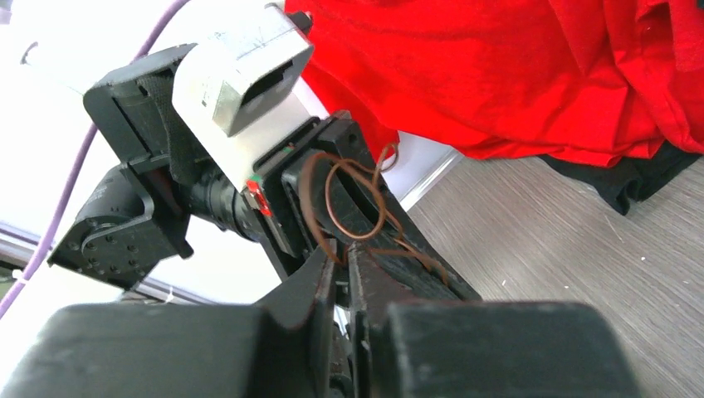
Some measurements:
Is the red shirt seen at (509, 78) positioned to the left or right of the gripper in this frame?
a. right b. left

a. right

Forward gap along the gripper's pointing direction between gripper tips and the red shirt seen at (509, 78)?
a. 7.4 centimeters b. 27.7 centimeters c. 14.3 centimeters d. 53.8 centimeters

b. 27.7 centimeters

